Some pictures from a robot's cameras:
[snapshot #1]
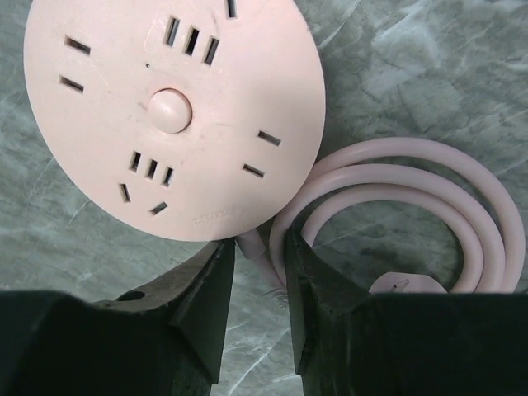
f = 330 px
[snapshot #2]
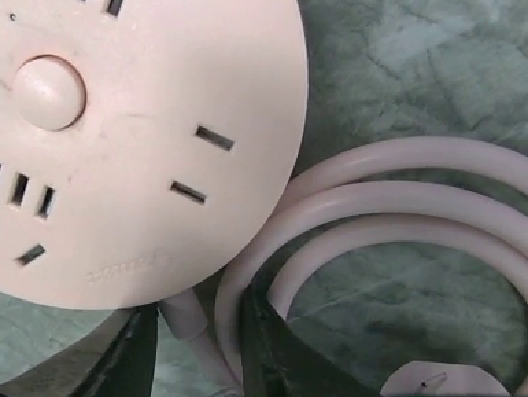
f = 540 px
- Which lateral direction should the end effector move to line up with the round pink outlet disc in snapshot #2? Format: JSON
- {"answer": "left"}
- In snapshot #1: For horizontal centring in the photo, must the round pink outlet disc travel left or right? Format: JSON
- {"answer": "right"}
